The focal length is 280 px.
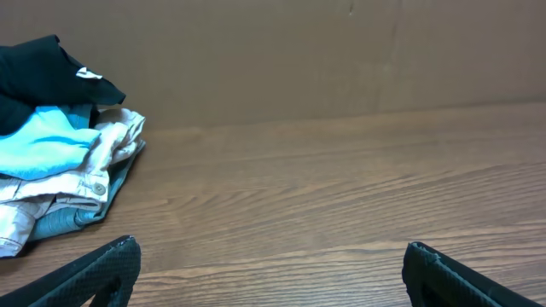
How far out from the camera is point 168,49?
51.2 centimetres

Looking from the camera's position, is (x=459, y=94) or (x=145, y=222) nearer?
(x=145, y=222)

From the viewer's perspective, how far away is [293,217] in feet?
1.167

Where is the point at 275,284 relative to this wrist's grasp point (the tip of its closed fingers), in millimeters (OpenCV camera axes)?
(3, 95, 178)

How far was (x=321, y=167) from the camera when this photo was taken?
0.458 m

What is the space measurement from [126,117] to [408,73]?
0.582 meters

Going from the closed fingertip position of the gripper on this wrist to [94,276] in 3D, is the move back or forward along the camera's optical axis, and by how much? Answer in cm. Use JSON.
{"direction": "back", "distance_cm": 2.3}

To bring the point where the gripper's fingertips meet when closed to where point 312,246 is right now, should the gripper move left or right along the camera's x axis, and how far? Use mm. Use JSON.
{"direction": "right", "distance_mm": 45}

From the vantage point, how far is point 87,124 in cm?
36.6

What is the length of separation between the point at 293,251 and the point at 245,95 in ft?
1.218

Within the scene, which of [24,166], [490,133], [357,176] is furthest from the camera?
[490,133]

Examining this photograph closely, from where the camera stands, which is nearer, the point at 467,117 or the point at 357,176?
the point at 357,176

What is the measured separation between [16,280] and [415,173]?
1.716ft

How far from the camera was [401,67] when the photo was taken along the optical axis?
0.609 meters

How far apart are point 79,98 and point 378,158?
1.500 feet

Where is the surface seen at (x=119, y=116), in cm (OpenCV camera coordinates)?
(-24.8, -6.0, 44.0)

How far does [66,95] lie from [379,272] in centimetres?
41.9

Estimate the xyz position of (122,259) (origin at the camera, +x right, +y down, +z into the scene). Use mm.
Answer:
(-47, 33, 86)

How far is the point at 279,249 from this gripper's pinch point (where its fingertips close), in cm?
22.9

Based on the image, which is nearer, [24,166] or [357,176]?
[24,166]

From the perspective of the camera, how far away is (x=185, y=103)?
0.575 metres

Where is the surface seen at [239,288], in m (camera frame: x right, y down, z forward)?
(-0.034, 0.132, 0.270)

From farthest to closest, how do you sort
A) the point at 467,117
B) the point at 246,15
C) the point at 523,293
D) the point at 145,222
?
the point at 467,117
the point at 246,15
the point at 145,222
the point at 523,293

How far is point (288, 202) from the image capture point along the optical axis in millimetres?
383

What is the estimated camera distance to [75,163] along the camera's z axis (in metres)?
0.313

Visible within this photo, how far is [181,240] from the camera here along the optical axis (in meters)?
0.324

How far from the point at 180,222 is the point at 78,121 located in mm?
186
